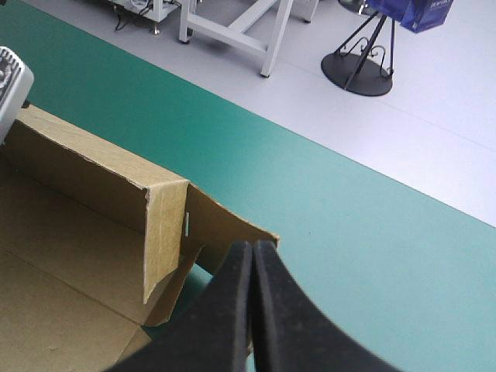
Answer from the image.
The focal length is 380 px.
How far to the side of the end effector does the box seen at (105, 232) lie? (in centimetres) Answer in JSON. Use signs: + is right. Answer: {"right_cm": -19.4}
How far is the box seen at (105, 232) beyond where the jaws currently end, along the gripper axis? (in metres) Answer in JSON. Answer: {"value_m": 0.353}
